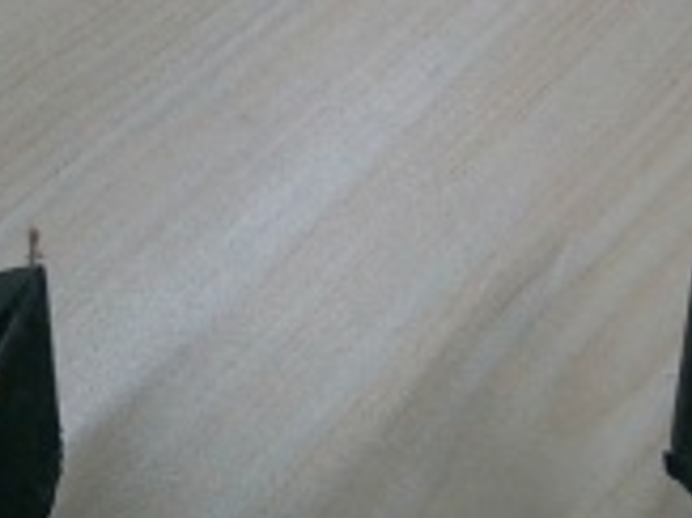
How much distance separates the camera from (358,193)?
0.448 feet

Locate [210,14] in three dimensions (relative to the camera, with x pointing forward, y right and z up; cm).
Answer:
(14.7, -2.2, 3.9)

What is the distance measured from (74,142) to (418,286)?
0.055 meters

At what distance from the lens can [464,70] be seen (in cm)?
14.8

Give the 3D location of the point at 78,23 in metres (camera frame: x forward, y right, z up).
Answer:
(0.143, -0.042, 0.037)

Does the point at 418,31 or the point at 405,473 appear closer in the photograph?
the point at 405,473

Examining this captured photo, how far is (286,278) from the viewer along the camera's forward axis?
12.9 centimetres

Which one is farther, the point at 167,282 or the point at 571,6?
the point at 571,6

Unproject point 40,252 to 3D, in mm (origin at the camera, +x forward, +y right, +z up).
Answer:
(126, -43, 1)

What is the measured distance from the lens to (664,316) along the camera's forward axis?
0.134 meters

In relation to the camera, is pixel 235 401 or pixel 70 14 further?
pixel 70 14

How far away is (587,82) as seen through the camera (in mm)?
150

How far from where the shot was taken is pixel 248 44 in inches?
5.73

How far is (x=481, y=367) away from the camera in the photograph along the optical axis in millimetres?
127

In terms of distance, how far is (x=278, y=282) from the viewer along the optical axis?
0.129 meters

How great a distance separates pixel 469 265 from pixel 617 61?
4.7 centimetres

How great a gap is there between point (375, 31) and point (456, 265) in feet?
0.139

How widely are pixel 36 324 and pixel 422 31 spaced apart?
8.6cm

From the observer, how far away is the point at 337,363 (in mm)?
125

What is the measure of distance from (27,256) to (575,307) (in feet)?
0.254
